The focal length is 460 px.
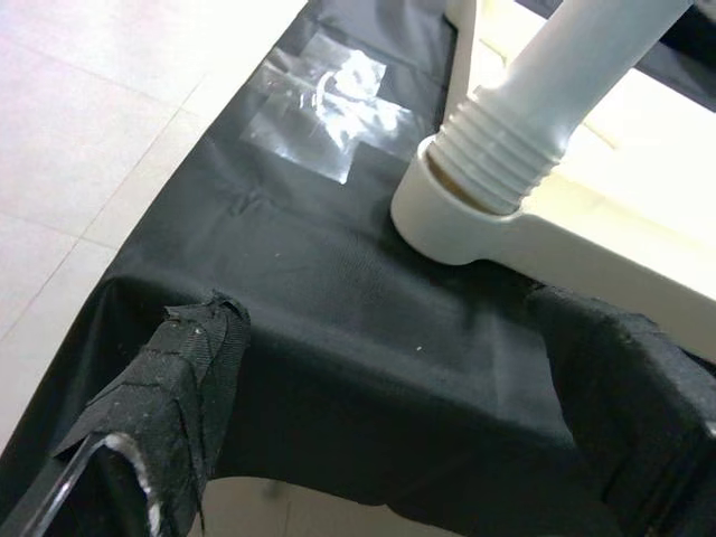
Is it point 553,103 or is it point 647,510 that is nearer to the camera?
point 647,510

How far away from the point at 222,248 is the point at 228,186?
37 millimetres

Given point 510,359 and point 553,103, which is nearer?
point 553,103

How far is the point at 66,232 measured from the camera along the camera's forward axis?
0.916m

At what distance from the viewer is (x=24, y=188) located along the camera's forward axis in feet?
3.050

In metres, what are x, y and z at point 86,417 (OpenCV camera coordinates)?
(-0.036, 0.021, 0.060)

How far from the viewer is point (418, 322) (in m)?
0.202

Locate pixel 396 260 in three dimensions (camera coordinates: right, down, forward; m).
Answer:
(0.020, -0.002, 0.218)

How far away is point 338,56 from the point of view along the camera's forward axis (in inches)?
12.70

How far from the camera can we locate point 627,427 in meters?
0.070

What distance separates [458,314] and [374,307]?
4.6 centimetres

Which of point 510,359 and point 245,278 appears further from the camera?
point 510,359

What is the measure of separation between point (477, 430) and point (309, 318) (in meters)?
0.088

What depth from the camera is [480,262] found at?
24.0cm

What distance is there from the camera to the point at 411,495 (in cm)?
22.2

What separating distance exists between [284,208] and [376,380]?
0.087m

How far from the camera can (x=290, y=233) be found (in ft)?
0.650

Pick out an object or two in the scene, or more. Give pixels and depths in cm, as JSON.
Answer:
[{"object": "corner socket", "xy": [449, 217], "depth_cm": 19.4}]
